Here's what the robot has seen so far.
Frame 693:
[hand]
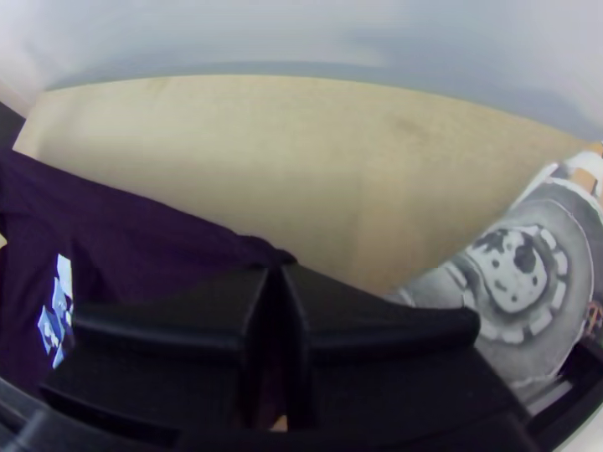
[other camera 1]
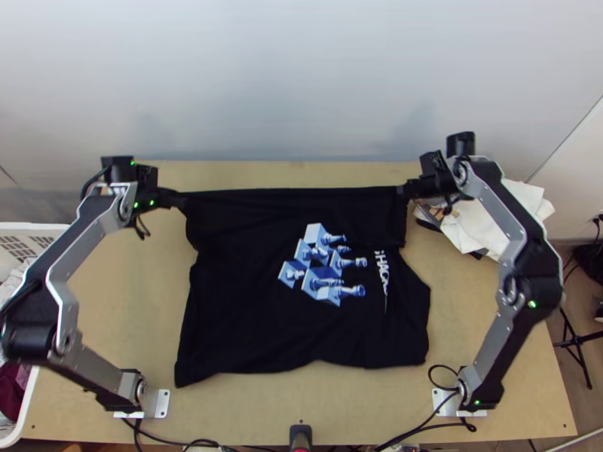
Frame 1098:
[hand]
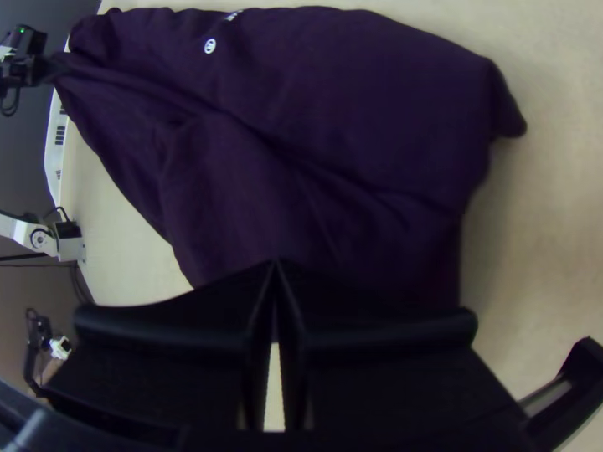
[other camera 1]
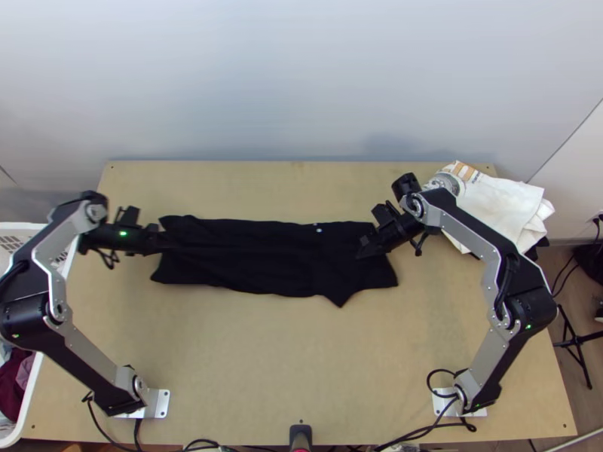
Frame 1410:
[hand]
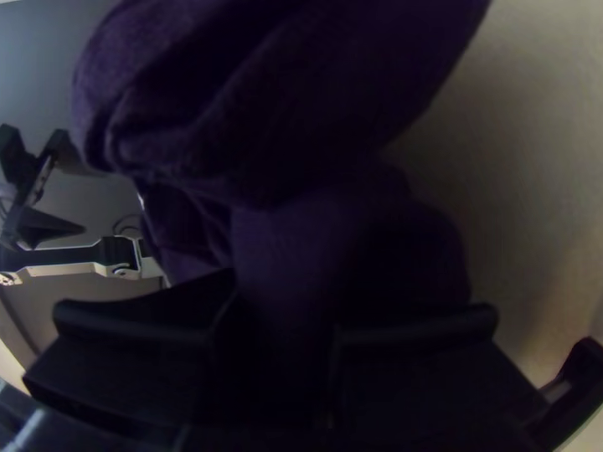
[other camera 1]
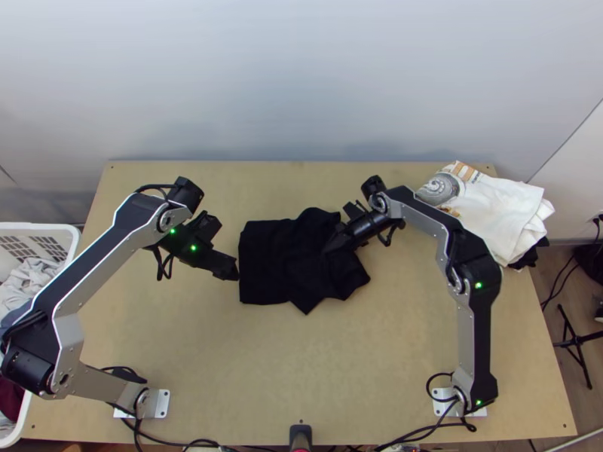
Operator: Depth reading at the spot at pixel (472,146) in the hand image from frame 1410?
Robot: about 78 millimeters
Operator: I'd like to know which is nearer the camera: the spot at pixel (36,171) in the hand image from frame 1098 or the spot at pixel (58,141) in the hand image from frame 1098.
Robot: the spot at pixel (58,141) in the hand image from frame 1098
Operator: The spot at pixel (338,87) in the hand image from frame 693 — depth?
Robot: about 240 millimeters
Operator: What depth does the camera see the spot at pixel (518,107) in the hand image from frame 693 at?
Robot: about 241 millimeters
